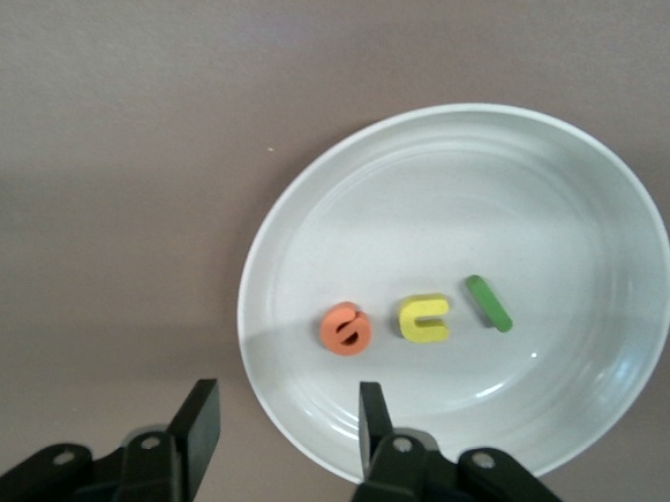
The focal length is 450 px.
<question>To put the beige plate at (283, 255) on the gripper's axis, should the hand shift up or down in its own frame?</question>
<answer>up</answer>
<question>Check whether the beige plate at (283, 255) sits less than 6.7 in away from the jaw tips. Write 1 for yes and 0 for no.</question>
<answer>1</answer>
